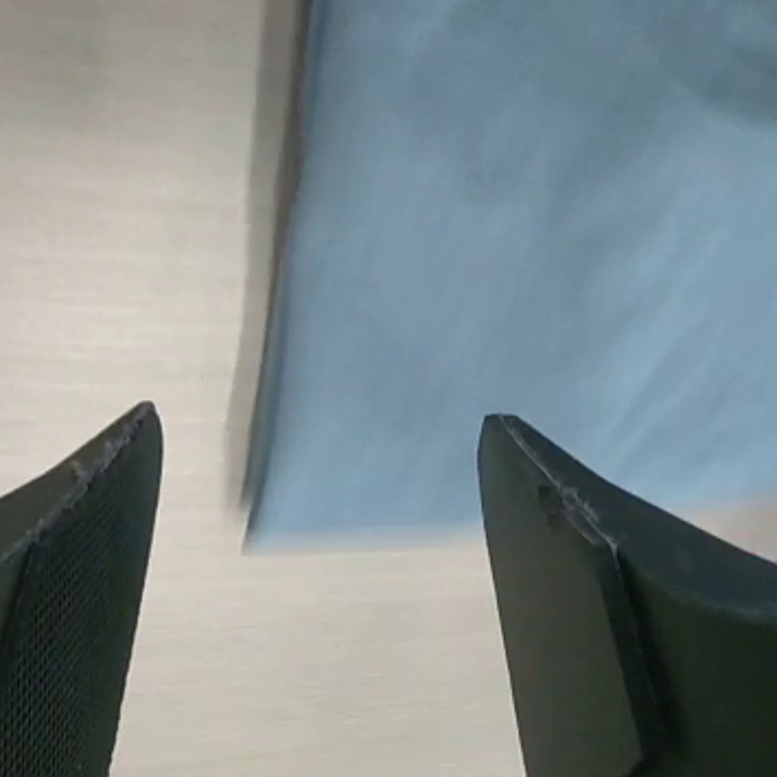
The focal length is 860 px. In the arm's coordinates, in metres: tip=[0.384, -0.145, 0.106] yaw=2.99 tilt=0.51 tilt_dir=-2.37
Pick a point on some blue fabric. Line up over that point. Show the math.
Blue fabric: pixel (666, 49)
Where the gripper would land: (219, 236)
Offset right in the picture ≈ 0.128 m
Offset up in the picture ≈ 0.042 m
Picture right, in the arm's axes = (cos(yaw), sin(yaw)) = (cos(2.99), sin(2.99)) = (-0.989, 0.151)
Picture up, in the arm's axes = (-sin(yaw), cos(yaw)) = (-0.151, -0.989)
Move = offset right × picture right + offset up × picture up = 0.128 × (-0.989, 0.151) + 0.042 × (-0.151, -0.989) = (-0.133, -0.022) m
Target = tip + move = (0.384, -0.145) + (-0.133, -0.022) = (0.251, -0.167) m
Length of the move = √((-0.133)² + (-0.022)²) = 0.135 m
Lined up already (within 0.02 m)? 0.135 ≥ 0.02, so no
